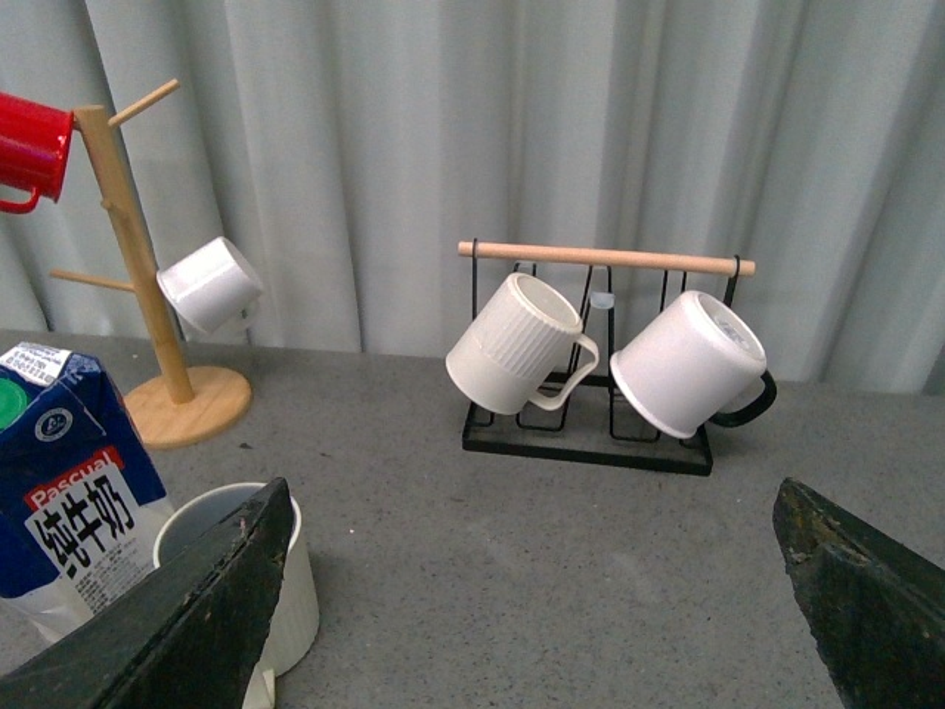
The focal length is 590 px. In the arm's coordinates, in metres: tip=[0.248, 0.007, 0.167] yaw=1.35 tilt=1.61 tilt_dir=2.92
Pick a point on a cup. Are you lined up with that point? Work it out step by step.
Cup: pixel (526, 328)
Spot straight below the gripper: below the picture
Error right in the picture ≈ 0.028 m
Error up in the picture ≈ 0.338 m
Picture right, in the arm's axes = (cos(yaw), sin(yaw)) = (cos(1.35), sin(1.35)) = (0.219, 0.976)
Picture up, in the arm's axes = (-sin(yaw), cos(yaw)) = (-0.976, 0.219)
Move = error right * picture right + error up * picture up = 0.028 * (0.219, 0.976) + 0.338 * (-0.976, 0.219) = (-0.324, 0.101) m
New position = tip + move = (0.248, 0.007) + (-0.324, 0.101) = (-0.076, 0.108) m
Distance to move = sqrt((-0.324)^2 + 0.101^2) = 0.339 m
Lined up (within 0.02 m)? 0.339 >= 0.02, so no
